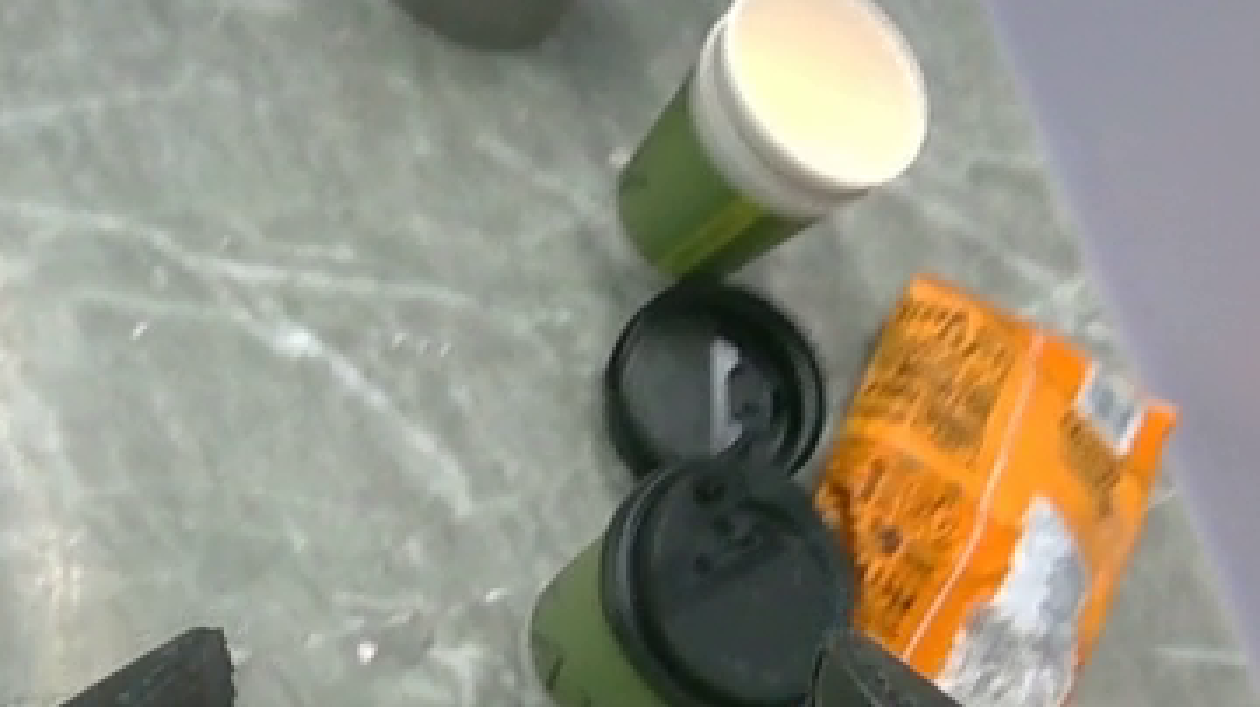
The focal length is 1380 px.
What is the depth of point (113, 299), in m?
0.500
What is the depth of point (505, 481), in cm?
54.6
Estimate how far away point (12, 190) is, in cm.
49.6
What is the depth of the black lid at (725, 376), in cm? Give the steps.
True span ~ 9.4 cm
Edge pixels: (603, 379), (820, 374)
Span in pixels = sqrt((820 - 603)**2 + (379 - 374)**2) = 217 px
Depth = focal length * true span / span in pixels = 1380 * 9.4 / 217 = 59.8 cm
